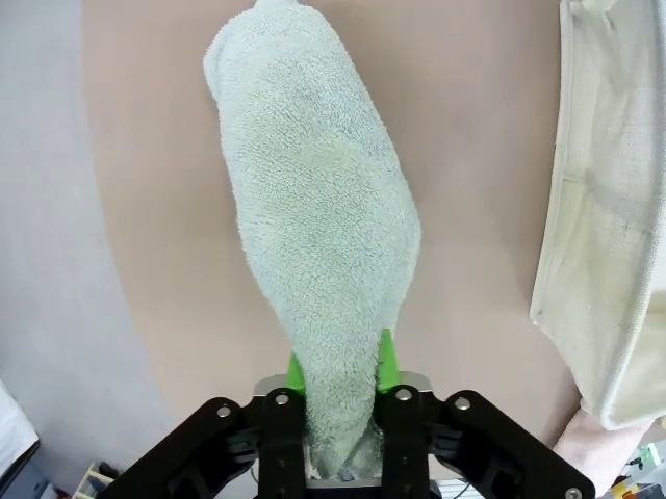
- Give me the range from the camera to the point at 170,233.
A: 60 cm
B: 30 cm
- B: 30 cm
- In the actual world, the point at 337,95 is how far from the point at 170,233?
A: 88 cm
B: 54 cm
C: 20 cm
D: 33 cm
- C: 20 cm
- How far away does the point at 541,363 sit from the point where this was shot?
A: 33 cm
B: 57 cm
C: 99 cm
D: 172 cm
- A: 33 cm
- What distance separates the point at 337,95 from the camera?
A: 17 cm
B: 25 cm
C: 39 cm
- A: 17 cm
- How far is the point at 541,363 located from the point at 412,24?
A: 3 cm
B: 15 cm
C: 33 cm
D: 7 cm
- C: 33 cm
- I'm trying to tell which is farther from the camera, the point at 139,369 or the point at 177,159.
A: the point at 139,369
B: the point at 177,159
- A: the point at 139,369
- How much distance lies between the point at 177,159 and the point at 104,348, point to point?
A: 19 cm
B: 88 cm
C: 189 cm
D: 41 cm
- C: 189 cm
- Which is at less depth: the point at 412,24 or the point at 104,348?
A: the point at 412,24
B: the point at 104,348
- A: the point at 412,24
